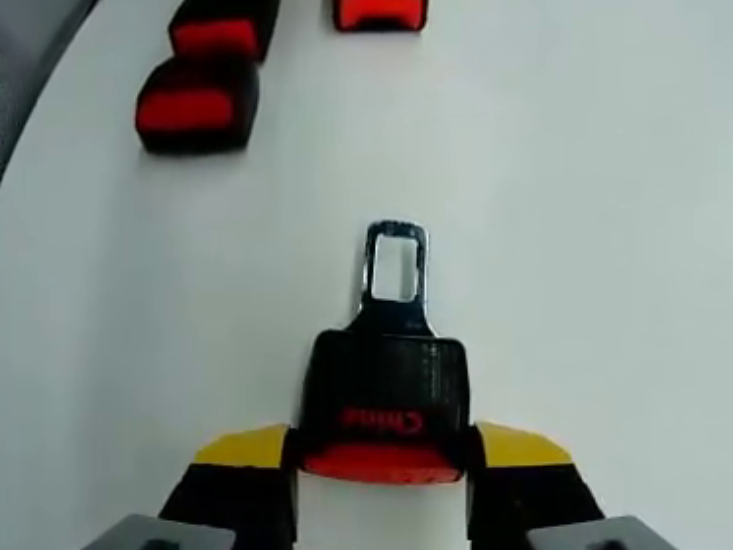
Input: how far away is the point at (99, 295) from the camera in this shot
Output: 0.152m
Input: Identify whichever of the point at (162, 93) and the point at (362, 114) lies farther from the camera.
Output: the point at (362, 114)
Input: Who's closer to the camera, the point at (348, 81) or the point at (160, 462)?
Output: the point at (160, 462)
Input: Tell me how far into the scene the point at (164, 409) sits, measured from the camera.
Output: 0.138m
